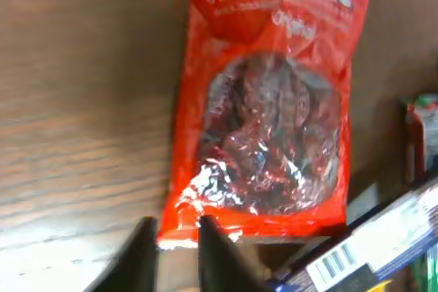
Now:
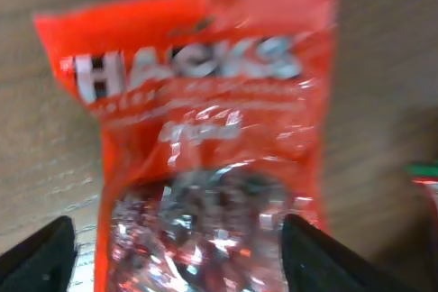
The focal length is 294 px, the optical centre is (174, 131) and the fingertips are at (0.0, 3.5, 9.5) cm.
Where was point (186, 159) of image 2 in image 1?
[283, 45]
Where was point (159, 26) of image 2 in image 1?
out of view
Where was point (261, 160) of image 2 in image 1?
[321, 65]
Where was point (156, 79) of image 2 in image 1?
out of view
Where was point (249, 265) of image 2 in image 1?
[306, 140]
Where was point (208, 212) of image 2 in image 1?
[286, 94]
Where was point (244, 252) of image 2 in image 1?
[305, 130]
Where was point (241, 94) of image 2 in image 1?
[322, 6]
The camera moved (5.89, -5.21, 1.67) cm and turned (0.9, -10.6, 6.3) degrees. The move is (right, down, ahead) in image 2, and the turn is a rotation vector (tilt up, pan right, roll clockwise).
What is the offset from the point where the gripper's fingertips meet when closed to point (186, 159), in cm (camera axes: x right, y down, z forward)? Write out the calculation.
Same point in image 1: (283, 45)
Lens distortion: small
With the camera's turn undone = (283, 45) rotated by (-0.9, 10.6, -6.3) degrees = (338, 27)
Parallax in x = 338 − 186 = 152 px
Pixels from centre = 338 − 174 = 164 px
Depth = (focal length × move right − pixels from centre × move ahead) ÷ parallax = (294 × 5.89 − 164 × 1.67) ÷ 152 = (1731.66 − 273.88) ÷ 152 = 1457.78 ÷ 152 = 9.6 cm
Right of the camera = (x − centre x) × depth ÷ focal length = (186 − 174) × 9.6 ÷ 294 = 0.4 cm
Down from the camera = (y − centre y) × depth ÷ focal length = (159 − 131) × 9.6 ÷ 294 = 0.9 cm
From the fingertips = (right, down, depth) − fingertips = (0.4, 0.9, 9.6) − (0.0, 3.5, 9.5) = (0.4, -2.6, 0.1) cm
Would the fingertips close on that exact spot? no
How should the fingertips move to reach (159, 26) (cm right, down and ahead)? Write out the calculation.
Same point in image 1: out of view, so can't triangulate
Depth by eye ≈ 9.8 cm
Right of the camera = (x − centre x) × depth ÷ focal length = (159 − 174) × 9.8 ÷ 294 = -0.5 cm
Down from the camera = (y − centre y) × depth ÷ focal length = (26 − 131) × 9.8 ÷ 294 = -3.5 cm
From the fingertips = (right, down, depth) − fingertips = (-0.5, -3.5, 9.8) − (0.0, 3.5, 9.5) = (-0.5, -7.0, 0.3) cm
Would the fingertips close on that exact spot? no
